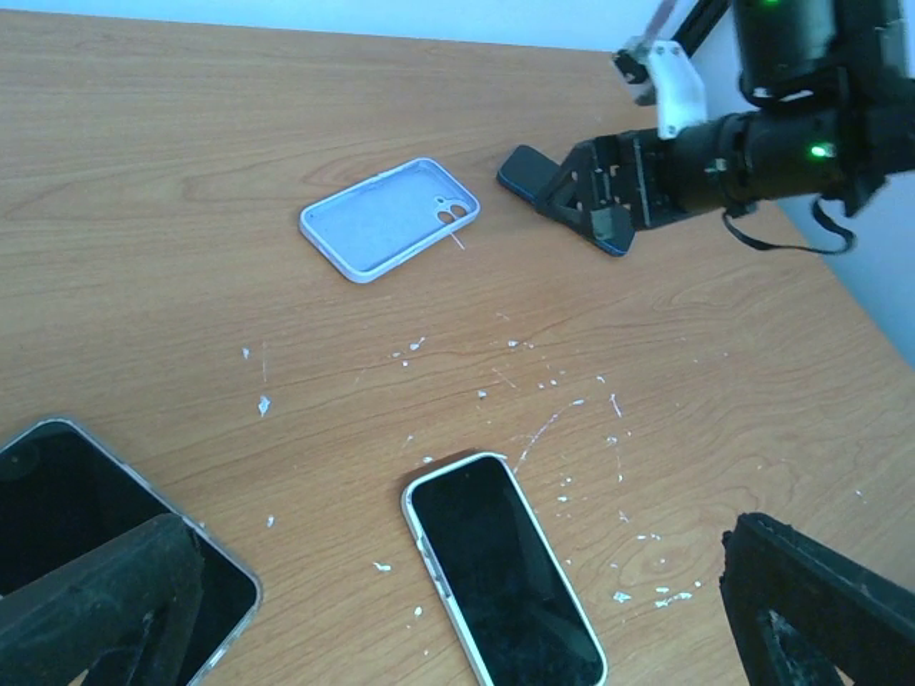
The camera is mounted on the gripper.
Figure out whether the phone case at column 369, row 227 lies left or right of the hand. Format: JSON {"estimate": "left"}
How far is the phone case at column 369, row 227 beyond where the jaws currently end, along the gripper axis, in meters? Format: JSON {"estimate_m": 0.370}
